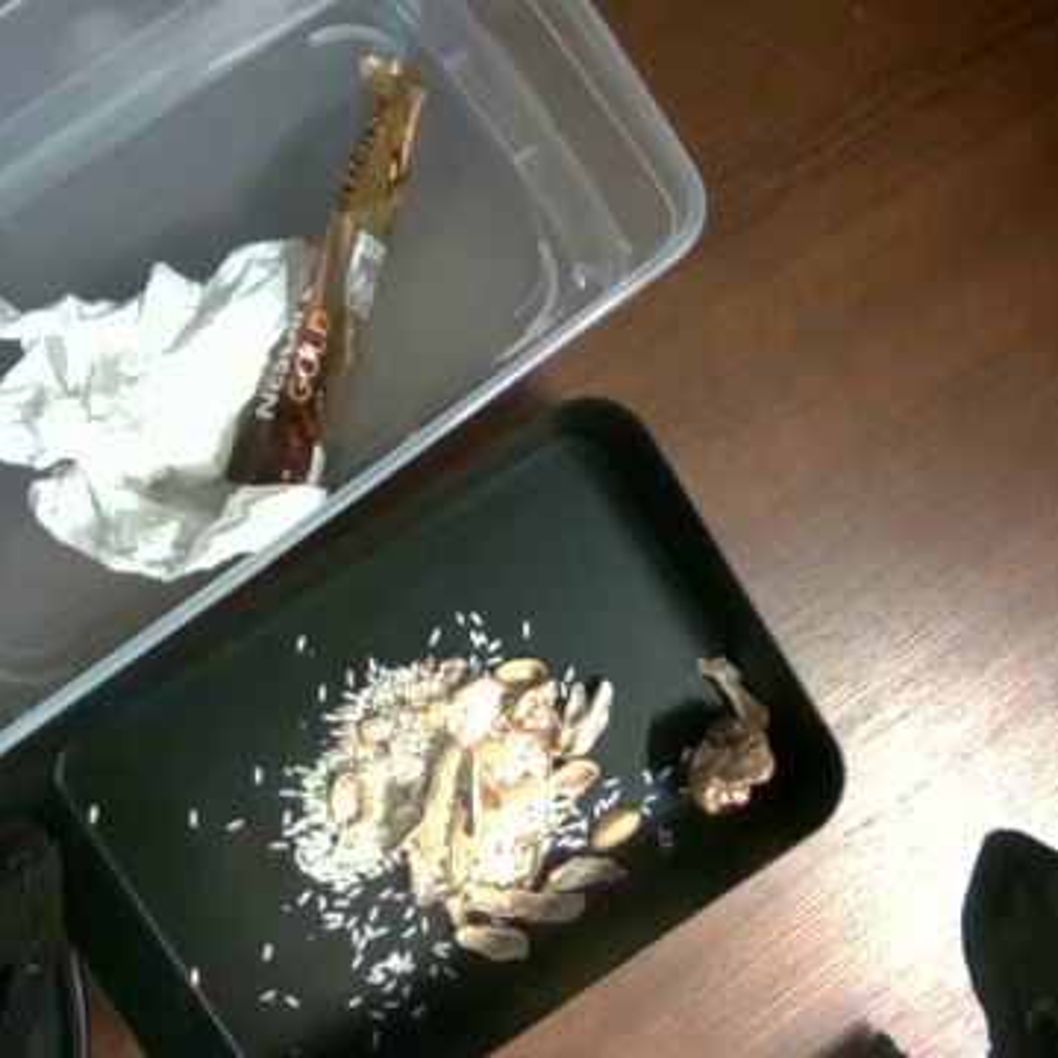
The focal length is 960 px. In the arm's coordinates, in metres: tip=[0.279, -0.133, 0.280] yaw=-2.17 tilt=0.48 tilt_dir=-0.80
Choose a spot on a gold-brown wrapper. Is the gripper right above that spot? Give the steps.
Gold-brown wrapper: pixel (295, 409)
Where the gripper would land: (431, 645)
Error right in the image: about -0.049 m
Error up in the image: about 0.085 m
Image right, in the arm's axes = (cos(yaw), sin(yaw)) = (cos(-2.17), sin(-2.17)) = (-0.564, -0.826)
Image up, in the arm's axes = (-sin(yaw), cos(yaw)) = (0.826, -0.564)
Move = error right * image right + error up * image up = -0.049 * (-0.564, -0.826) + 0.085 * (0.826, -0.564) = (0.098, -0.007) m
Goal = tip + move = (0.279, -0.133) + (0.098, -0.007) = (0.377, -0.140) m
Distance to move = sqrt(0.098^2 + (-0.007)^2) = 0.098 m
Lined up (within 0.02 m)? 0.098 >= 0.02, so no
